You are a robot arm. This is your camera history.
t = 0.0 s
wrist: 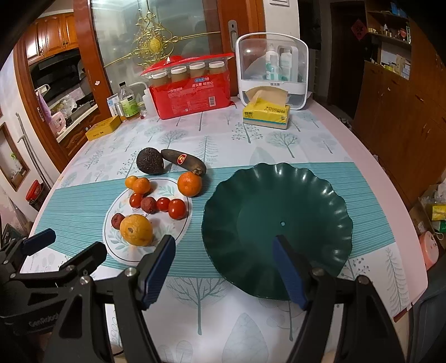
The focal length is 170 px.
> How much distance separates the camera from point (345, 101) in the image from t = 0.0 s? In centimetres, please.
201.0
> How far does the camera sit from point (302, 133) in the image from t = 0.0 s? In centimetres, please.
43.5
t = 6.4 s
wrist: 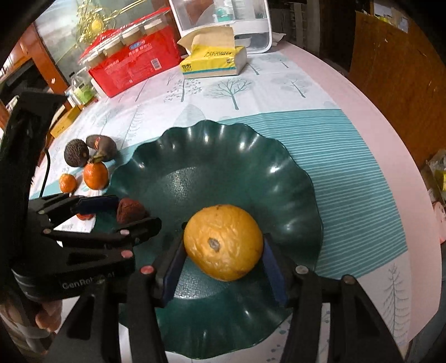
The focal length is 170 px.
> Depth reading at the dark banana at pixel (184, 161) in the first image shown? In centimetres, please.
34.9
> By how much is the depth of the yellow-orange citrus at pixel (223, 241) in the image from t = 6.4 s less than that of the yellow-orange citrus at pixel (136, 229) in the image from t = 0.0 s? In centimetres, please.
13.6
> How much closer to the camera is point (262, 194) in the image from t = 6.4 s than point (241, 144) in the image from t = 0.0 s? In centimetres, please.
26.5
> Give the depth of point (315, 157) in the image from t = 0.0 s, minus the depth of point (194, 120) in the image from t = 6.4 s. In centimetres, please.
11.9
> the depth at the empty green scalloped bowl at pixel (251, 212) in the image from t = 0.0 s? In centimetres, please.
27.8
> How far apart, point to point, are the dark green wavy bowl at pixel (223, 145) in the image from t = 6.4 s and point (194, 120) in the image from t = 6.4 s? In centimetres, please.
9.4
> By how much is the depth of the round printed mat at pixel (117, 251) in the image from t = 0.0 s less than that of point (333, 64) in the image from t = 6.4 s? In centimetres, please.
138.3
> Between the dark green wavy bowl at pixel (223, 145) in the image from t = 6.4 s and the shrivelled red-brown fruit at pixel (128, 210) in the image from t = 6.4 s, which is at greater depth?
dark green wavy bowl
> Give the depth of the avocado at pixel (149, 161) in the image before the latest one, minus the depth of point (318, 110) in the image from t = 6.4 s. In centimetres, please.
13.4
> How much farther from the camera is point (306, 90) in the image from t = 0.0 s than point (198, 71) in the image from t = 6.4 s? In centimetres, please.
17.2
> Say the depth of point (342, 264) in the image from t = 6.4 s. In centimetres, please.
11.7
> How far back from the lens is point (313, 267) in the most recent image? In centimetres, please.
10.4
